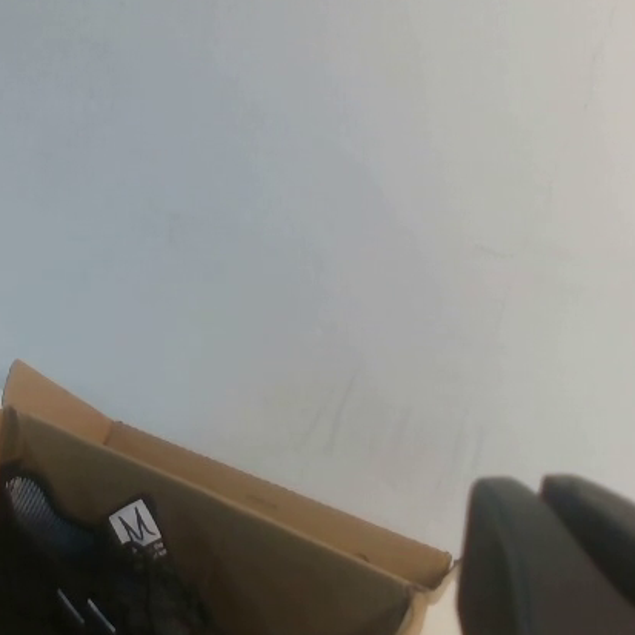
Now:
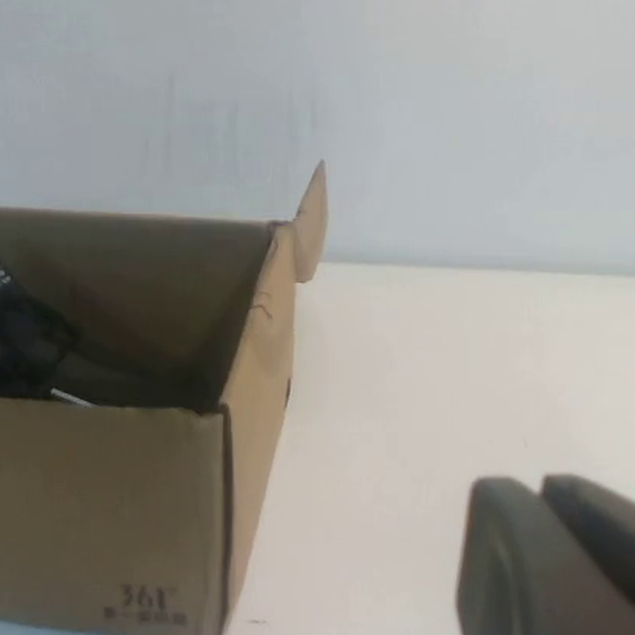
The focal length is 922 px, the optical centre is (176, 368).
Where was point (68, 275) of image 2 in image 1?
[215, 554]
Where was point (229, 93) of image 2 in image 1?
[409, 403]
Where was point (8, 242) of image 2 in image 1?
[174, 508]
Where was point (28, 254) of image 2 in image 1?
[187, 524]
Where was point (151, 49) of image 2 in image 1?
[350, 345]
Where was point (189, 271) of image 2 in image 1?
[325, 595]
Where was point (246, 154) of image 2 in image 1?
[408, 459]
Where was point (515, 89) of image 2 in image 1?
out of view
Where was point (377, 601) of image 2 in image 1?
out of view
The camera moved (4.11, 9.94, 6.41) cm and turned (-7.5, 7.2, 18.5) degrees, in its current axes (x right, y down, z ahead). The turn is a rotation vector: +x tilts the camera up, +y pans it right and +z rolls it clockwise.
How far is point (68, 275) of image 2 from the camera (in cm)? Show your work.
In image 1: (215, 554)
Lens distortion: small
Corrected for the turn = (215, 554) rotated by (7.5, -7.2, -18.5) degrees = (138, 430)
Shift in y = 430 - 275 = 155 px
Pixels from centre = 430 - 368 = 62 px
Depth = (focal length * move down - pixels from centre * move ahead) / shift = (922 * 9.94 - 62 * 6.41) / 155 = (9164.68 - 397.42) / 155 = 8767.26 / 155 = 56.6 cm
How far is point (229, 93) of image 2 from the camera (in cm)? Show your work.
In image 1: (409, 403)
Lens distortion: small
Corrected for the turn = (409, 403) rotated by (7.5, -7.2, -18.5) degrees = (272, 228)
Shift in y = 228 - 93 = 135 px
Pixels from centre = 228 - 368 = -140 px
Depth = (focal length * move down - pixels from centre * move ahead) / shift = (922 * 9.94 - (-140) * 6.41) / 135 = (9164.68 - (-897.4)) / 135 = 10062.08 / 135 = 74.5 cm
